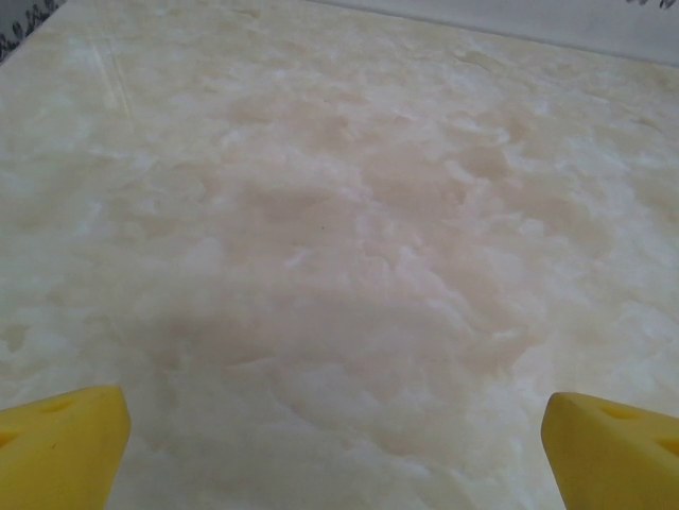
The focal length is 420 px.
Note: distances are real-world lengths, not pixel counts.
Prompt: Say how far the spot at pixel (541, 203) is from the spot at pixel (59, 108).
Response: 33.1 cm

Prompt: Straight-line distance, the spot at pixel (51, 409) to the spot at pixel (512, 172)?
Response: 29.8 cm

Prompt: Could you check if the spot at pixel (512, 172) is closer to the camera than 20 cm? Yes or no?
Response: no

Prompt: What depth would a depth sensor at the camera report for the spot at pixel (509, 287)?
Response: 23.8 cm

Prompt: distance from camera to the spot at pixel (638, 283)?
Response: 25.3 cm

